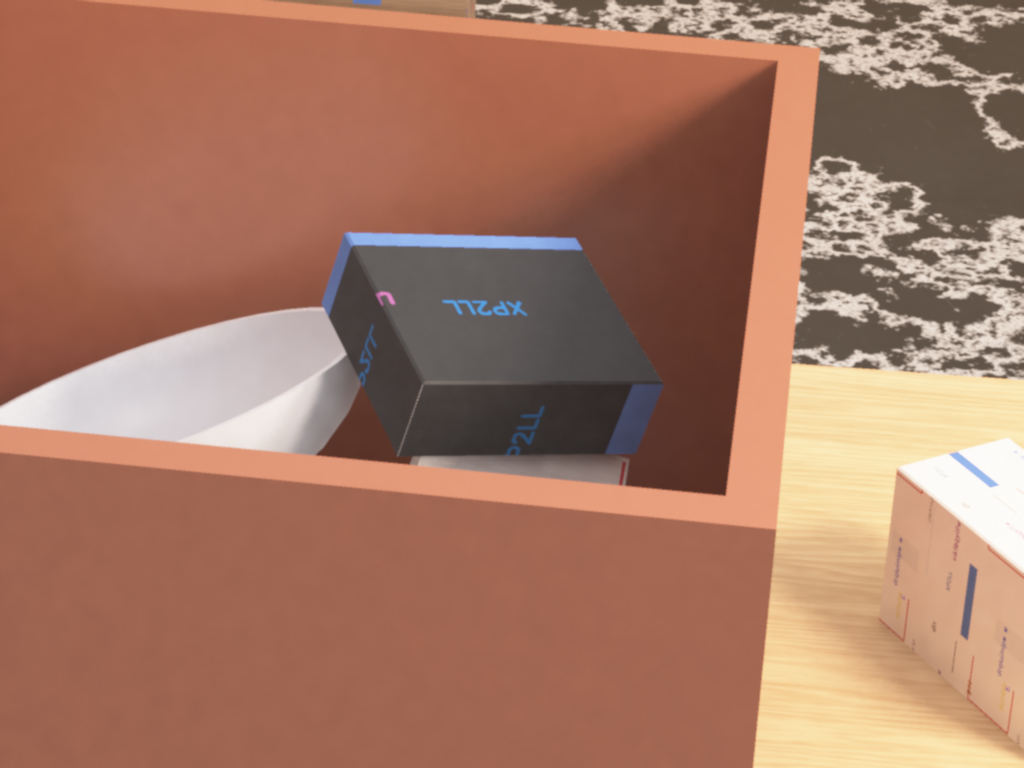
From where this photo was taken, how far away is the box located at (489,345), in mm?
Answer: About 936 mm.
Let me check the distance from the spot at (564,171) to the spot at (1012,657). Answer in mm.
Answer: About 224 mm.
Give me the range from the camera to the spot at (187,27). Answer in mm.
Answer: About 1029 mm.
